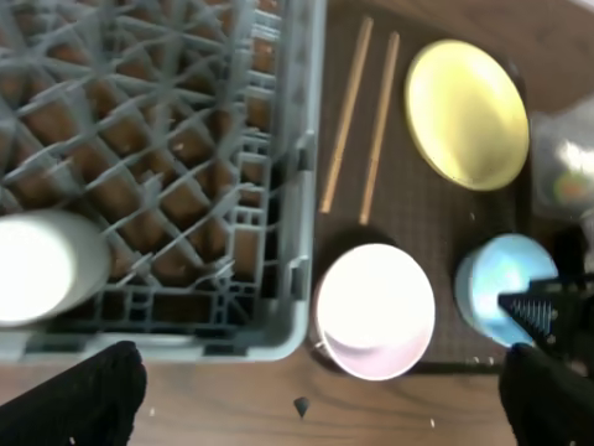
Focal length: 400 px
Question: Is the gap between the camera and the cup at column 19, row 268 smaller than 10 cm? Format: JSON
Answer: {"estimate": false}

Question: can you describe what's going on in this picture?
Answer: a gray plastic rack with a lattice bottom sits on a wooden surface, with a round white item inside it. To its right, a dark mat holds a pair of chopsticks, a yellow dish, a pinkish cup and a light blue item with something black next to it. Dark gripper fingers show at the bottom corners.

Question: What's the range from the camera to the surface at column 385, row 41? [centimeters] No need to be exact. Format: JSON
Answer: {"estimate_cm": 46}

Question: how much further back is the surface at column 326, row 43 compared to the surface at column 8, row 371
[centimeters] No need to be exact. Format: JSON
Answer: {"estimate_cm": 13}

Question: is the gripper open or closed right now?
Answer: it's open, with its two dark fingers wide apart at the bottom corners.

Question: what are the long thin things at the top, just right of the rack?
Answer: they look like a pair of wooden chopsticks.

